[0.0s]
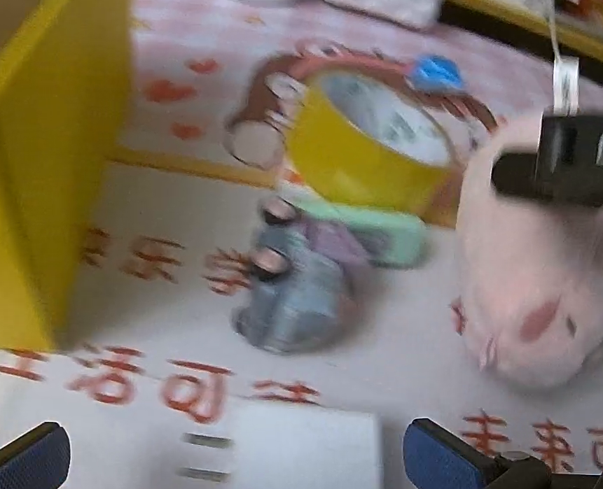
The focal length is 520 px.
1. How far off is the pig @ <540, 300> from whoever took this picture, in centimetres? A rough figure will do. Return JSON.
{"value_cm": 17}
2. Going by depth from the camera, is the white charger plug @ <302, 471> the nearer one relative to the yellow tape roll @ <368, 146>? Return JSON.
{"value": true}
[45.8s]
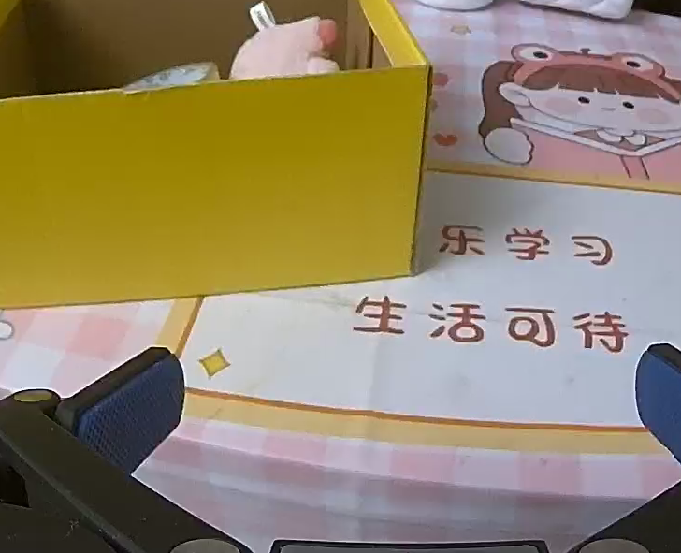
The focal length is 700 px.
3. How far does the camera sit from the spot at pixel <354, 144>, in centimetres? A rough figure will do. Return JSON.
{"value_cm": 30}
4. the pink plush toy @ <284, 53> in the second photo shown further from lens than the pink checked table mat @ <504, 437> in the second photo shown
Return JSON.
{"value": true}
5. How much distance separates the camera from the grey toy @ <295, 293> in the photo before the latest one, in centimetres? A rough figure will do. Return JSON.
{"value_cm": 19}
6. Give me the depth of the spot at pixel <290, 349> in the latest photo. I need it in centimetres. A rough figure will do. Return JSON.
{"value_cm": 33}
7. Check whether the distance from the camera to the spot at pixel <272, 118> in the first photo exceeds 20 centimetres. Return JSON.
{"value": true}
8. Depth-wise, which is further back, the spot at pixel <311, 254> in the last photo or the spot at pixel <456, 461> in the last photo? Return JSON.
{"value": "spot at pixel <311, 254> in the last photo"}
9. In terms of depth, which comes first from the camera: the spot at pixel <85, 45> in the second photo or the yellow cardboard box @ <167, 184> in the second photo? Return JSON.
{"value": "yellow cardboard box @ <167, 184> in the second photo"}
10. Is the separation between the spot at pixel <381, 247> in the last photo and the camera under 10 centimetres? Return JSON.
{"value": false}
